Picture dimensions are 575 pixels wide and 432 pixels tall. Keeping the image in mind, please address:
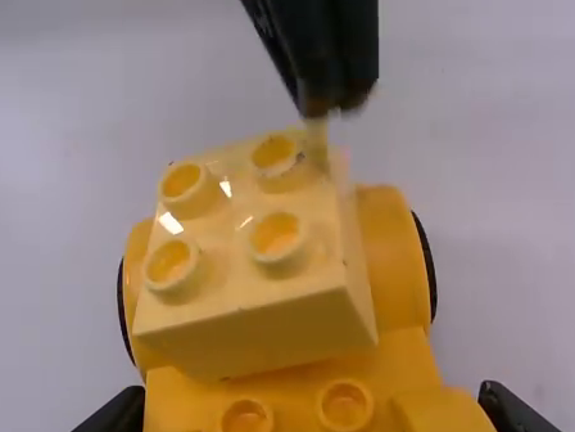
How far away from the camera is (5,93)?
207 mm

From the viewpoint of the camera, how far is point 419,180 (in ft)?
0.47

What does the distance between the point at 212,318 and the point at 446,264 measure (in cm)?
7.3

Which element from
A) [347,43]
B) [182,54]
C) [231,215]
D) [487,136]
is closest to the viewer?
[347,43]

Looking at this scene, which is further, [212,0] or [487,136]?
[212,0]

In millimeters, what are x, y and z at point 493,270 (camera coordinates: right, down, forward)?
(50, 13, 120)

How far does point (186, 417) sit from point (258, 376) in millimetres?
13

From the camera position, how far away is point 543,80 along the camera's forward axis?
0.17 meters

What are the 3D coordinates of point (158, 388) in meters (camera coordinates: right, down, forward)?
(-0.022, 0.030, 0.087)

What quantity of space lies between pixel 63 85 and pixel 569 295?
0.19m

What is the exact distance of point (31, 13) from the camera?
0.26 meters

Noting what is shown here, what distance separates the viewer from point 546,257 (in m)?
0.12

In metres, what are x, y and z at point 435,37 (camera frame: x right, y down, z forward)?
(0.057, -0.069, 0.193)

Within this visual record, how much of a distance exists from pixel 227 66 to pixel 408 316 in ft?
0.46

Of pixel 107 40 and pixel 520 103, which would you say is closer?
pixel 520 103

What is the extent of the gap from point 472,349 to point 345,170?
0.161ft

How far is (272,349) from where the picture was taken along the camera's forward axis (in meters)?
0.08

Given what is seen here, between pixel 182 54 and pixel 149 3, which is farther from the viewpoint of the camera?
pixel 149 3

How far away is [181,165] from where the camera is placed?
91 mm

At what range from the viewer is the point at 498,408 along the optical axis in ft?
0.26

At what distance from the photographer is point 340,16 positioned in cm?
6.1

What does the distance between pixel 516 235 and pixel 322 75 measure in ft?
0.28

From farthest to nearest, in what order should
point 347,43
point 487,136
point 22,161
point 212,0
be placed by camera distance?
1. point 212,0
2. point 22,161
3. point 487,136
4. point 347,43
